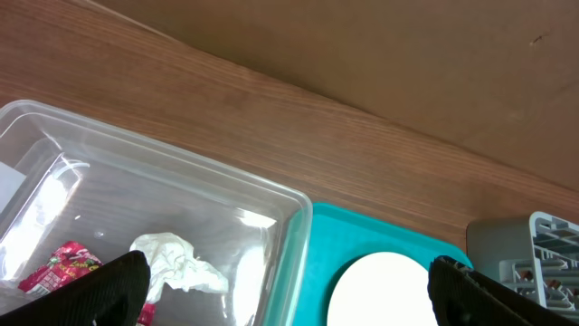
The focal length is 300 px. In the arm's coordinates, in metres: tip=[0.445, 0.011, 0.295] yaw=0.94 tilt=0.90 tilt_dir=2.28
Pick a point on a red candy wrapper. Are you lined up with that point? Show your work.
Red candy wrapper: pixel (62, 266)
Where the gripper would land, going straight down: (220, 283)
Gap right in the image: about -0.161 m
Gap up in the image: about 0.012 m
Image right, in the arm's axes = (cos(yaw), sin(yaw)) = (cos(0.94), sin(0.94)) = (0.590, 0.808)
Image up, in the arm's axes = (-sin(yaw), cos(yaw)) = (-0.808, 0.590)
Move = gap right * image right + gap up * image up = -0.161 * (0.590, 0.808) + 0.012 * (-0.808, 0.590) = (-0.105, -0.123) m
New position = tip + move = (0.445, 0.011) + (-0.105, -0.123) = (0.340, -0.112) m
Length of the move = sqrt((-0.105)^2 + (-0.123)^2) = 0.162 m
Lined up (within 0.02 m)? 0.162 >= 0.02, so no
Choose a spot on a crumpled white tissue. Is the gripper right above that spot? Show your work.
Crumpled white tissue: pixel (176, 266)
Where the gripper would land, going straight down: (220, 283)
Gap right in the image: about -0.048 m
Gap up in the image: about 0.015 m
Image right, in the arm's axes = (cos(yaw), sin(yaw)) = (cos(0.94), sin(0.94)) = (0.590, 0.808)
Image up, in the arm's axes = (-sin(yaw), cos(yaw)) = (-0.808, 0.590)
Move = gap right * image right + gap up * image up = -0.048 * (0.590, 0.808) + 0.015 * (-0.808, 0.590) = (-0.040, -0.030) m
New position = tip + move = (0.445, 0.011) + (-0.040, -0.030) = (0.405, -0.019) m
Length of the move = sqrt((-0.040)^2 + (-0.030)^2) = 0.050 m
Lined up (within 0.02 m)? 0.050 >= 0.02, so no
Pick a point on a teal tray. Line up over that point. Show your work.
Teal tray: pixel (339, 240)
Where the gripper would land, going straight down: (220, 283)
Gap right in the image: about 0.164 m
Gap up in the image: about 0.062 m
Image right, in the arm's axes = (cos(yaw), sin(yaw)) = (cos(0.94), sin(0.94)) = (0.590, 0.808)
Image up, in the arm's axes = (-sin(yaw), cos(yaw)) = (-0.808, 0.590)
Move = gap right * image right + gap up * image up = 0.164 * (0.590, 0.808) + 0.062 * (-0.808, 0.590) = (0.047, 0.169) m
New position = tip + move = (0.445, 0.011) + (0.047, 0.169) = (0.492, 0.180) m
Length of the move = sqrt(0.047^2 + 0.169^2) = 0.175 m
Lined up before moving (within 0.02 m)? 0.175 >= 0.02, so no
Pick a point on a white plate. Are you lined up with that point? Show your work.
White plate: pixel (384, 290)
Where the gripper would land, going straight down: (220, 283)
Gap right in the image: about 0.231 m
Gap up in the image: about -0.005 m
Image right, in the arm's axes = (cos(yaw), sin(yaw)) = (cos(0.94), sin(0.94)) = (0.590, 0.808)
Image up, in the arm's axes = (-sin(yaw), cos(yaw)) = (-0.808, 0.590)
Move = gap right * image right + gap up * image up = 0.231 * (0.590, 0.808) + (-0.005) * (-0.808, 0.590) = (0.140, 0.184) m
New position = tip + move = (0.445, 0.011) + (0.140, 0.184) = (0.585, 0.195) m
Length of the move = sqrt(0.140^2 + 0.184^2) = 0.231 m
Lined up (within 0.02 m)? 0.231 >= 0.02, so no
